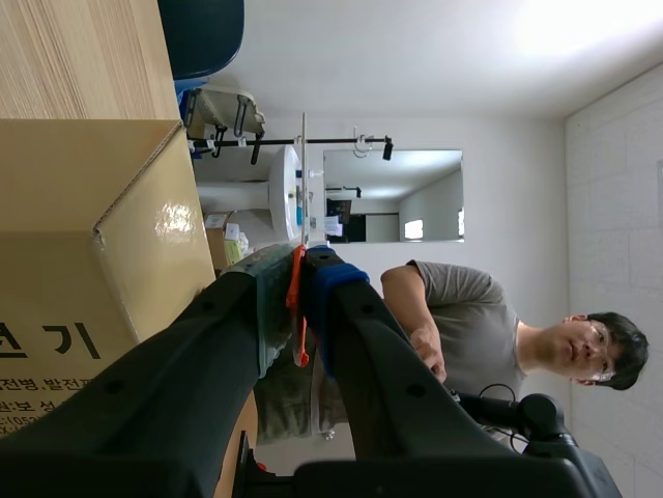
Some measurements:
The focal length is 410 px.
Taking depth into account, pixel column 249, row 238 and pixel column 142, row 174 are 2.3 m apart.
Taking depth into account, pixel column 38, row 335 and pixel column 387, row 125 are 2.5 m apart.
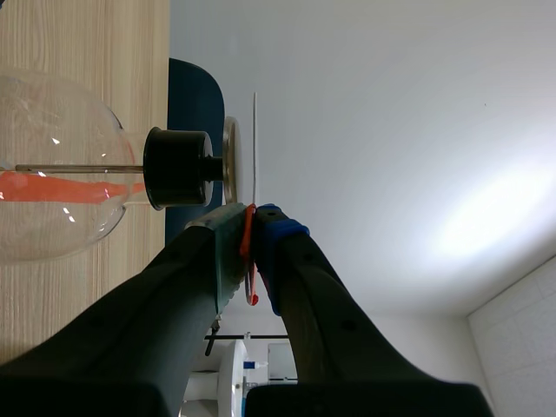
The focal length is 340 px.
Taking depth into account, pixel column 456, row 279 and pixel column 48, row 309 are 2.2 m apart.
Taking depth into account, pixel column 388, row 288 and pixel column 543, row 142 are 1.2 m apart.
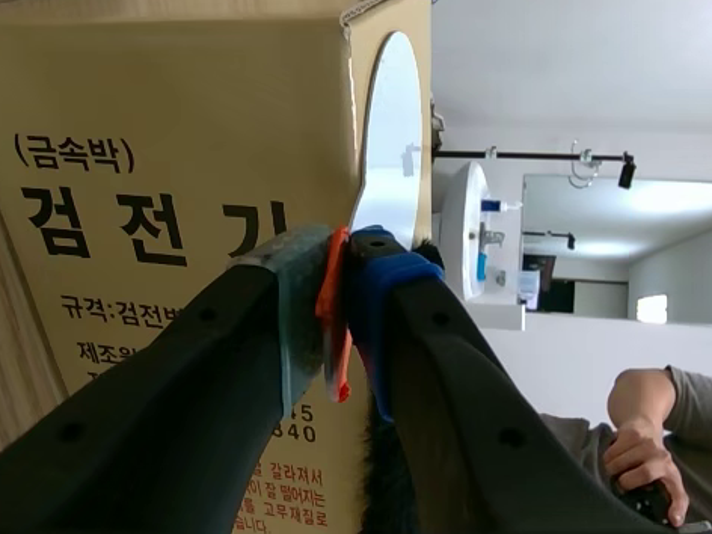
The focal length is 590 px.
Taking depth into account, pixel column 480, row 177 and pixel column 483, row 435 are 2.3 m apart.
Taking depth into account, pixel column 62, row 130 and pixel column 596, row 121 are 2.4 m apart.
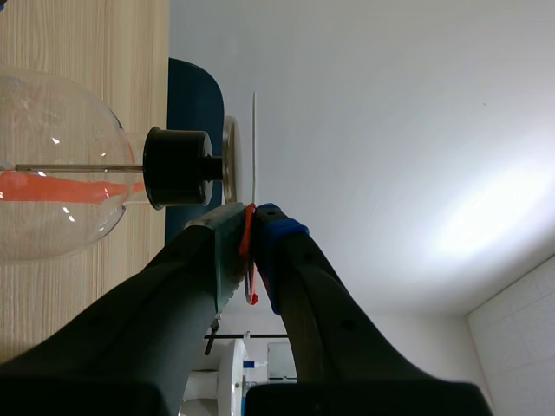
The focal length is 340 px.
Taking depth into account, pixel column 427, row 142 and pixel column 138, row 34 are 1.1 m apart.
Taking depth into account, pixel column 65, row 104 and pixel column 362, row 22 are 0.9 m apart.
